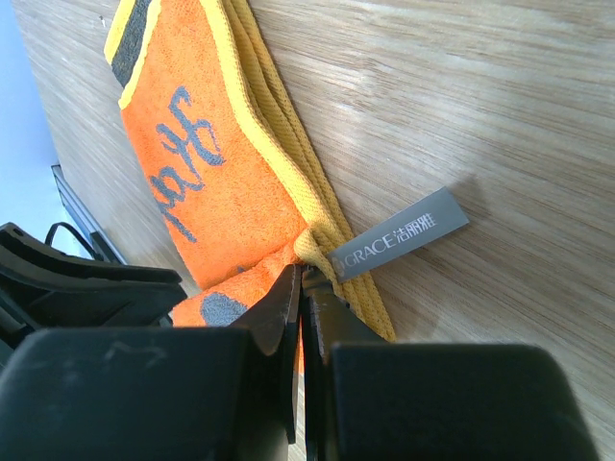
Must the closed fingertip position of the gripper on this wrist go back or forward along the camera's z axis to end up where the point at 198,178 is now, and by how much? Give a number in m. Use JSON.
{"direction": "forward", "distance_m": 0.042}

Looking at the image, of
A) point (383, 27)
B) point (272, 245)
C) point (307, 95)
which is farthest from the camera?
point (272, 245)

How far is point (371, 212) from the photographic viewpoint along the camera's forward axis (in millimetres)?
133

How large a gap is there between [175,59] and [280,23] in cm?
6.0

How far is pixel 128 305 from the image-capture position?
0.841 feet

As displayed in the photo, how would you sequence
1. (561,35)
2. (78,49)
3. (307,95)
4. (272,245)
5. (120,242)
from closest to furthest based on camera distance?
(561,35)
(307,95)
(272,245)
(78,49)
(120,242)

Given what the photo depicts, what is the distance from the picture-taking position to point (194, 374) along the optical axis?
0.036 m

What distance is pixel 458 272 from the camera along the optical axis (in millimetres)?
114

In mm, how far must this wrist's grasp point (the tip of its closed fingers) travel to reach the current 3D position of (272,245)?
25

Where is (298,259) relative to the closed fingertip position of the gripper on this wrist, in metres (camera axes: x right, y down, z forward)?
(-0.001, -0.006, 0.003)

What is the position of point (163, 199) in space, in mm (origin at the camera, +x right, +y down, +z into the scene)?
(-88, -19, 227)

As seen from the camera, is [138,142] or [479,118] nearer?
[479,118]

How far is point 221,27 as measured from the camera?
5.52 inches

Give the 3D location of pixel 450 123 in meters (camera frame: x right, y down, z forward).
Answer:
(0.038, -0.029, 0.101)

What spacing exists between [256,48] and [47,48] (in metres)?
0.393

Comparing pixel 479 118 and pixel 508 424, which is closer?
pixel 508 424

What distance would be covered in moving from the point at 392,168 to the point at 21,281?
0.216 metres

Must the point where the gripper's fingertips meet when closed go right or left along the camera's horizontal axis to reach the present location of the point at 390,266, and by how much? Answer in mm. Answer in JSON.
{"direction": "right", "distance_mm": 32}

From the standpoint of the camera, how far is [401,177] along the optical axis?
0.389 ft

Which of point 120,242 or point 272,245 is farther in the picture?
point 120,242

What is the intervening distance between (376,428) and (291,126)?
12.5 cm

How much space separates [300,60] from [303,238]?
0.210ft

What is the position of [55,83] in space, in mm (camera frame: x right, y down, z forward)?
(-293, -170, 430)

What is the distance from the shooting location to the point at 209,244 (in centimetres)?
20.6

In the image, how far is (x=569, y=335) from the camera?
0.095 m

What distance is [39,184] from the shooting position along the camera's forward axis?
2.132 ft

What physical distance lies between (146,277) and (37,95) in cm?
48.3
